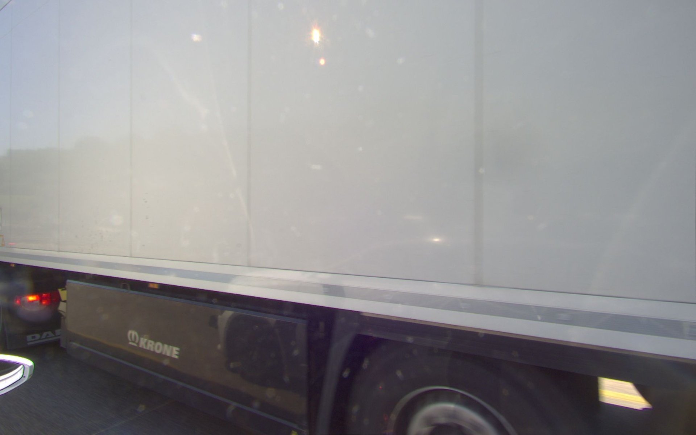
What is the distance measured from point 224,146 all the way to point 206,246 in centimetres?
58

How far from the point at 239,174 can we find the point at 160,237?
804 mm

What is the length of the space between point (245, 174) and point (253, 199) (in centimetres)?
14

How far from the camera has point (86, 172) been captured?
287 cm

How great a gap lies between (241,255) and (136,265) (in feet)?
3.21

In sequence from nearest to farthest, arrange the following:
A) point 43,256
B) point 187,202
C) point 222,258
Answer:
1. point 222,258
2. point 187,202
3. point 43,256

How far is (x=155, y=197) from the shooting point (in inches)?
93.7

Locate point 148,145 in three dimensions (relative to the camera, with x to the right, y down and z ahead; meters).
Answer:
(-1.37, -0.52, 2.43)

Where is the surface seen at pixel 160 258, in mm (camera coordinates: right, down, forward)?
(-1240, 218, 2352)

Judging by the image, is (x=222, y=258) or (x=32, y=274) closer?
(x=222, y=258)

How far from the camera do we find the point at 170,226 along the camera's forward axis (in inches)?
90.0

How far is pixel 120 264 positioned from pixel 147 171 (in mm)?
678

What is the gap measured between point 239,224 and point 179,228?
52 cm

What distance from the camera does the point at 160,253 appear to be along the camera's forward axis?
2342 millimetres

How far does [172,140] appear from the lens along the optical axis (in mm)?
2297

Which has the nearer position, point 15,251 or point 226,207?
point 226,207

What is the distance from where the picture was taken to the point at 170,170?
2.30m

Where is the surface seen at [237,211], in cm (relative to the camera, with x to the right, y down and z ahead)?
(-62, -7, 200)

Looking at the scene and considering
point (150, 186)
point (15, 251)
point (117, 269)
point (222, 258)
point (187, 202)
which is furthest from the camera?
point (15, 251)

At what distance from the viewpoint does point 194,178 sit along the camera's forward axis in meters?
2.18

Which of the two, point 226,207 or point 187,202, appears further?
point 187,202

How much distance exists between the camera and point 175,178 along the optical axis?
2.28 metres

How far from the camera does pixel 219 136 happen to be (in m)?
2.06
